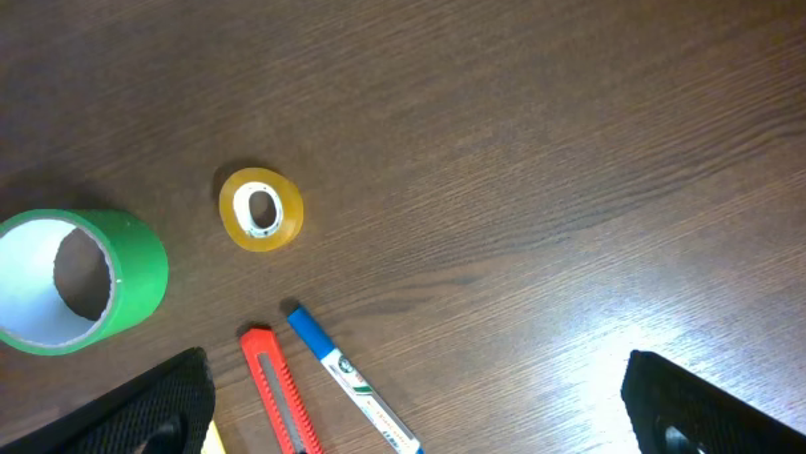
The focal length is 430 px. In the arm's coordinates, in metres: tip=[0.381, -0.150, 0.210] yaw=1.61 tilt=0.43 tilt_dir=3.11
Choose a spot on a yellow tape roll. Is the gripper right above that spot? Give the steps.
Yellow tape roll: at (253, 180)
Spot straight below the gripper: (413, 262)
Error right in the image ≈ -0.108 m
Error up in the image ≈ 0.057 m
Image right, in the arm's axes = (cos(yaw), sin(yaw)) = (cos(1.61), sin(1.61)) = (-0.039, 0.999)
Image up, in the arm's axes = (-sin(yaw), cos(yaw)) = (-0.999, -0.039)
Move = error right × image right + error up × image up = -0.108 × (-0.039, 0.999) + 0.057 × (-0.999, -0.039) = (-0.053, -0.110) m
New position = tip + move = (0.381, -0.150) + (-0.053, -0.110) = (0.328, -0.260) m
Length of the move = √((-0.053)² + (-0.110)²) = 0.122 m
Lined up (within 0.02 m)? 0.122 ≥ 0.02, so no
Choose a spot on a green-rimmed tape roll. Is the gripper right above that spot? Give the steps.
Green-rimmed tape roll: at (43, 328)
Spot straight below the gripper: (413, 262)
Error right in the image ≈ -0.239 m
Error up in the image ≈ -0.041 m
Image right, in the arm's axes = (cos(yaw), sin(yaw)) = (cos(1.61), sin(1.61)) = (-0.039, 0.999)
Image up, in the arm's axes = (-sin(yaw), cos(yaw)) = (-0.999, -0.039)
Move = error right × image right + error up × image up = -0.239 × (-0.039, 0.999) + (-0.041) × (-0.999, -0.039) = (0.050, -0.237) m
New position = tip + move = (0.381, -0.150) + (0.050, -0.237) = (0.431, -0.387) m
Length of the move = √(0.050² + (-0.237)²) = 0.242 m
Lined up (within 0.02 m)? 0.242 ≥ 0.02, so no
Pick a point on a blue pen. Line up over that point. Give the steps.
Blue pen: at (347, 376)
Spot straight below the gripper: (413, 262)
Error right in the image ≈ -0.045 m
Error up in the image ≈ -0.078 m
Image right, in the arm's axes = (cos(yaw), sin(yaw)) = (cos(1.61), sin(1.61)) = (-0.039, 0.999)
Image up, in the arm's axes = (-sin(yaw), cos(yaw)) = (-0.999, -0.039)
Move = error right × image right + error up × image up = -0.045 × (-0.039, 0.999) + (-0.078) × (-0.999, -0.039) = (0.080, -0.042) m
New position = tip + move = (0.381, -0.150) + (0.080, -0.042) = (0.461, -0.192) m
Length of the move = √(0.080² + (-0.042)²) = 0.090 m
Already lined up (within 0.02 m)? 0.090 ≥ 0.02, so no
